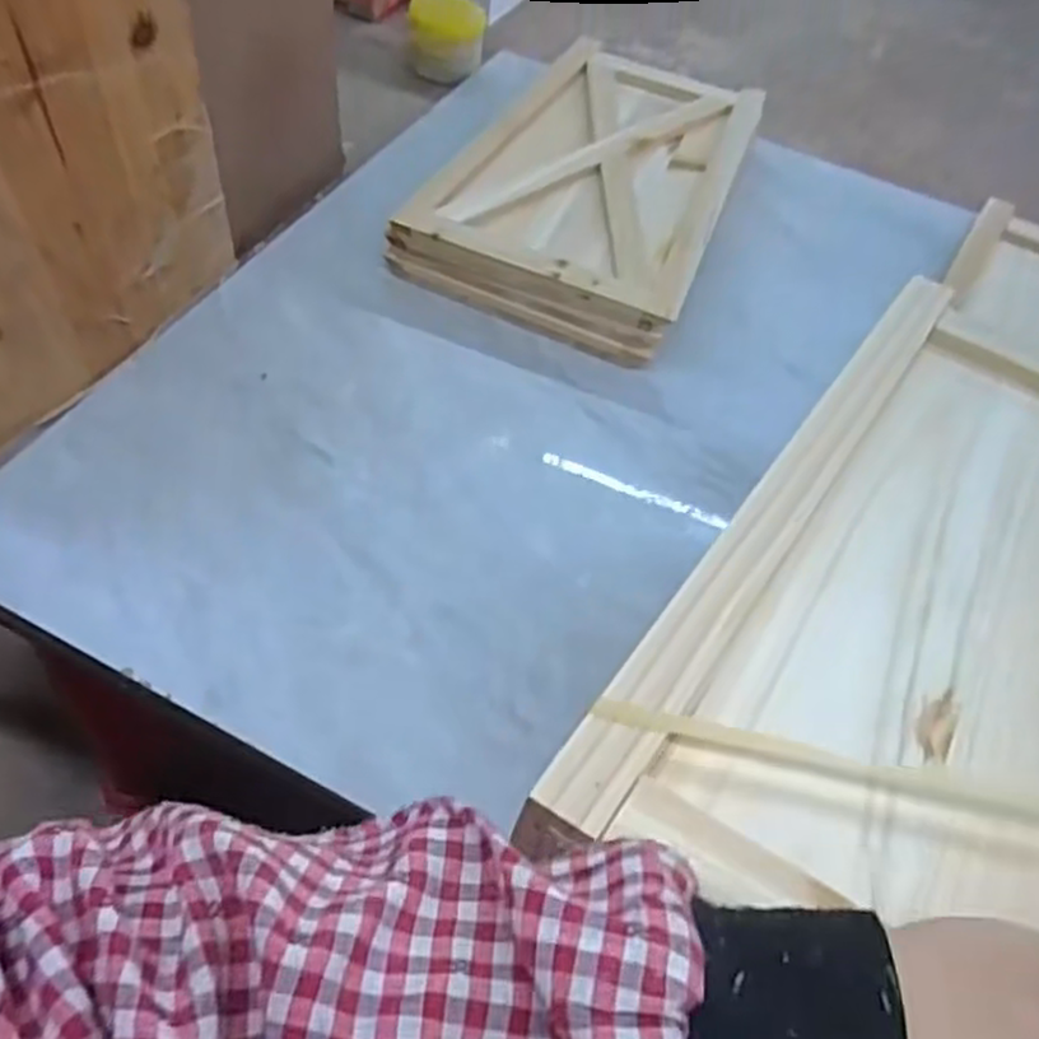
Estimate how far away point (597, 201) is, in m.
0.770
